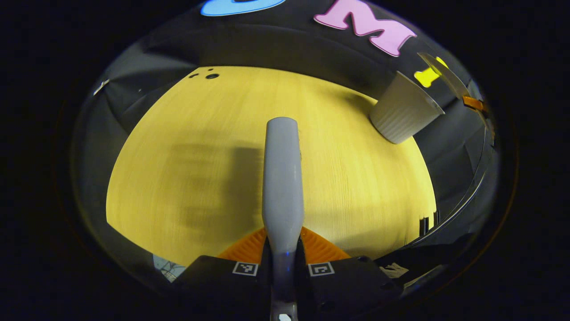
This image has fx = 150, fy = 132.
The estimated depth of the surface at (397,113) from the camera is 25.1 cm.
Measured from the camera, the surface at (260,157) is 22.2 cm away.
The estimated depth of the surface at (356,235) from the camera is 18.6 cm.
